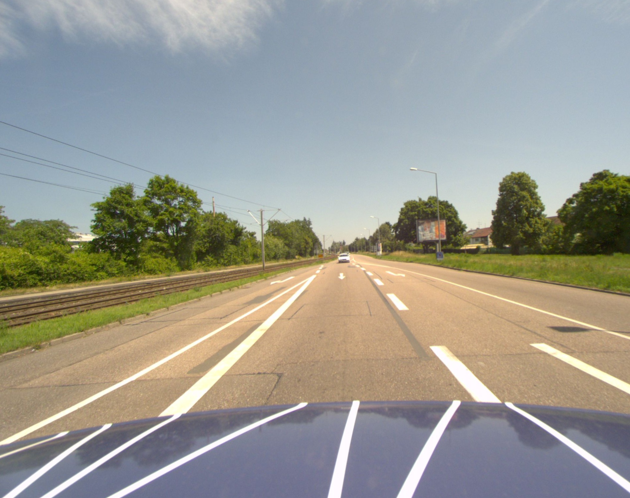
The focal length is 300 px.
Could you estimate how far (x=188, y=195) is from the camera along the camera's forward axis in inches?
1502

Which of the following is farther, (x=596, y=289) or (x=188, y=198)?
(x=188, y=198)

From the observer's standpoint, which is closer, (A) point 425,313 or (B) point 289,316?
(A) point 425,313

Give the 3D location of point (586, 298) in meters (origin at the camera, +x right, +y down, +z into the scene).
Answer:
(8.83, 1.61, 8.47)

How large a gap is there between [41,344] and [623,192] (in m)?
45.0

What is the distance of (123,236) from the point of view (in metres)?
30.7

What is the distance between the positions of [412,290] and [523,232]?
4554cm

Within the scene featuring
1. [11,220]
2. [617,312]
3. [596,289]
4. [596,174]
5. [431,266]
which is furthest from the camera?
[11,220]

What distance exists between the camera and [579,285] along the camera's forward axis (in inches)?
404

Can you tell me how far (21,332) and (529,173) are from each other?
6235 cm

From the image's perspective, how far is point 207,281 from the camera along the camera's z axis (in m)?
24.0

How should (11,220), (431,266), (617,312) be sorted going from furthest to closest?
1. (11,220)
2. (431,266)
3. (617,312)

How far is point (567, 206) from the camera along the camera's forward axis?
1390 inches

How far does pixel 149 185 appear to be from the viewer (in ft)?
121

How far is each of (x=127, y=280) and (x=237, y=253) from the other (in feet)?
80.8

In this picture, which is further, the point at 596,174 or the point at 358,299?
the point at 596,174

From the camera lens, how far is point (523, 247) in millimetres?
51506

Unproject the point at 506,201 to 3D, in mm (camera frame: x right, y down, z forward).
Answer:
(34461, -8549, 49031)

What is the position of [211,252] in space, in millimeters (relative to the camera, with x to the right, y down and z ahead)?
(-15042, 549, 47216)

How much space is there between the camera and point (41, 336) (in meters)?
7.92

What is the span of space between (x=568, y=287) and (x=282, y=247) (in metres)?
71.8

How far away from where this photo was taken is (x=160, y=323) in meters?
9.18

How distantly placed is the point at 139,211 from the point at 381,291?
90.6 ft
